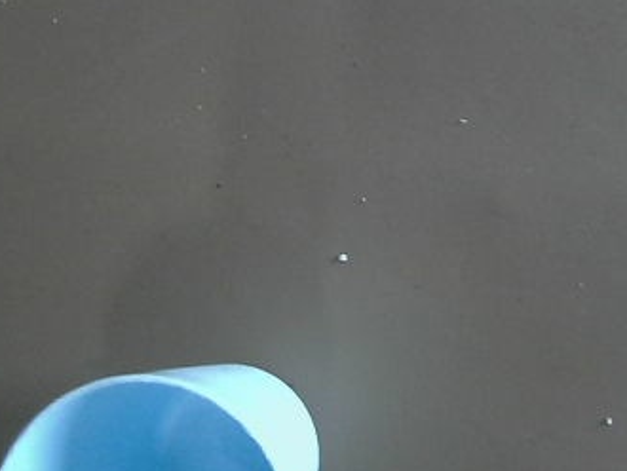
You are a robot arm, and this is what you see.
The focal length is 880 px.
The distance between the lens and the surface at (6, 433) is 31.9 centimetres.
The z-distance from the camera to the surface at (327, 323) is 29.8 centimetres.
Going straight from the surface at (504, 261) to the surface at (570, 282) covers 2.3 centimetres.
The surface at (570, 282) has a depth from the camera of 28.3 centimetres.
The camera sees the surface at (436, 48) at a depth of 29.0 centimetres.
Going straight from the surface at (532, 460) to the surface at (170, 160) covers 15.7 centimetres.
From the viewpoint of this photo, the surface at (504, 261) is 28.7 centimetres away.
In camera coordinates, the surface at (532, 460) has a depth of 28.7 centimetres.
